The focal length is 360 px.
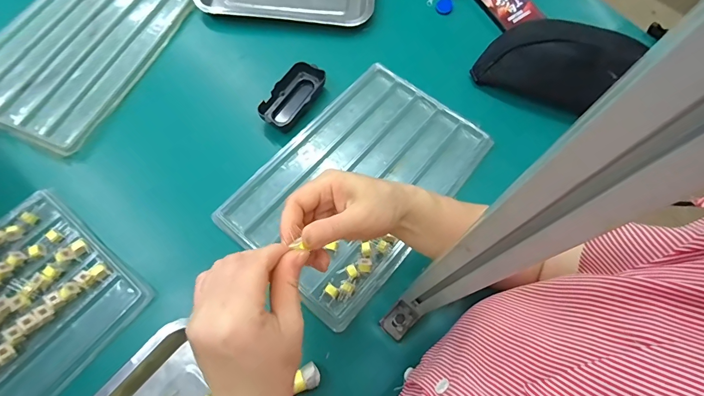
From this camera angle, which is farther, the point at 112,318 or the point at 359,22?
the point at 359,22

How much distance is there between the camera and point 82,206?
0.477 meters

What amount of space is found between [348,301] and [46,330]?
0.323 m

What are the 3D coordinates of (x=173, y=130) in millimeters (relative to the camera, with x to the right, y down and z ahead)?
(-280, -106, 565)

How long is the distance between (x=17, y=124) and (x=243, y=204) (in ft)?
1.040

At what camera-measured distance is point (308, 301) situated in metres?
0.398

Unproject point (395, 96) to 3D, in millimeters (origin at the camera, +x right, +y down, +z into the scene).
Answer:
(63, -149, 525)

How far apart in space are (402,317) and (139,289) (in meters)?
0.294

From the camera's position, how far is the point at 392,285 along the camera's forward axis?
0.419 m

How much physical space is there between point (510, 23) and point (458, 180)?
291 millimetres

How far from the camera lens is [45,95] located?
0.498 meters

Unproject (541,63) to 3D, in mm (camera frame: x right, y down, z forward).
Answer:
(243, -173, 462)

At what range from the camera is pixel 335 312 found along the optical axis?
1.292ft

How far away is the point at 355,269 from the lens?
410 mm

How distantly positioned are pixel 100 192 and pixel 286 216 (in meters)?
0.363

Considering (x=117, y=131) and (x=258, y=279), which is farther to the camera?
(x=117, y=131)

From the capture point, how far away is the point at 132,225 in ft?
1.674

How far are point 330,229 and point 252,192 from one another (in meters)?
0.223

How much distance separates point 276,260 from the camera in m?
0.234

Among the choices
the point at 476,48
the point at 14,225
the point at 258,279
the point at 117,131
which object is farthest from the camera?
the point at 476,48

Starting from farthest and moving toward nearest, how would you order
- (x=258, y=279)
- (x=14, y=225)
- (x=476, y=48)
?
(x=476, y=48)
(x=14, y=225)
(x=258, y=279)

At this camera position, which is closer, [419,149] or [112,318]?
[112,318]

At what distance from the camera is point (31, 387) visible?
1.199 feet
